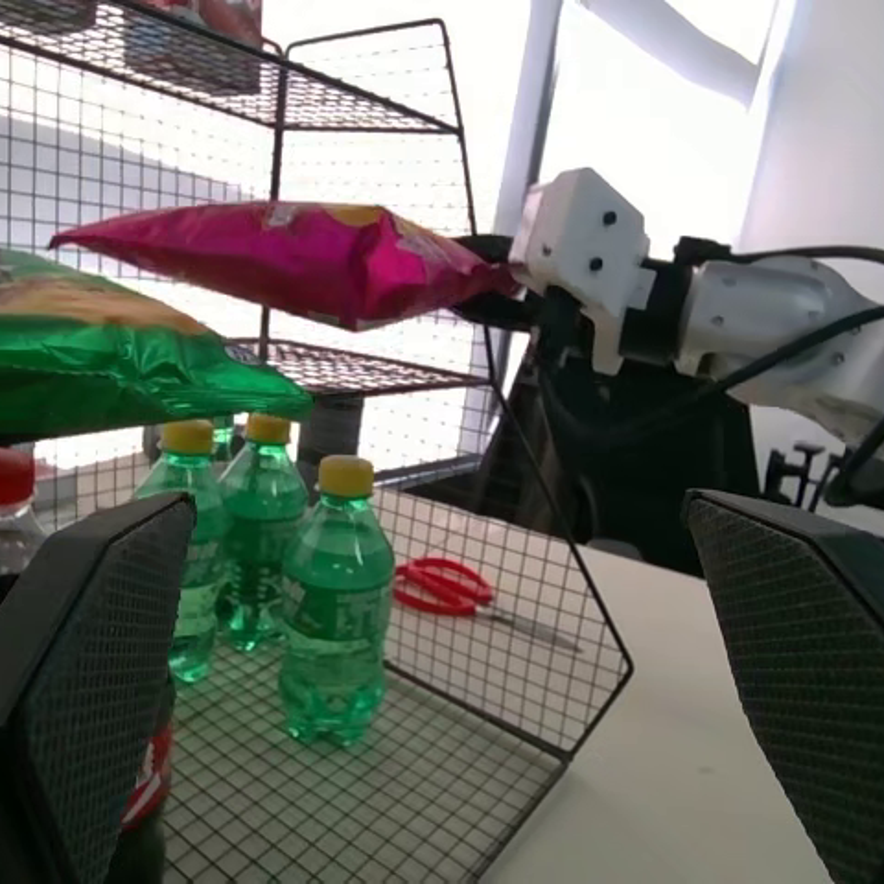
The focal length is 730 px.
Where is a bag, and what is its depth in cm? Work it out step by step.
Pixel: (356, 267)
Edges: (280, 307), (286, 203)
Span in the image = √((286 - 280)² + (307 - 203)²) = 104 px
Real span ≈ 4.2 cm
Distance = focal length × real span / span in the image = 730 × 4.2 / 104 = 29.5 cm
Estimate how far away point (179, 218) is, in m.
0.292
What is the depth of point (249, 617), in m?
0.472
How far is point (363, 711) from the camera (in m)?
0.401
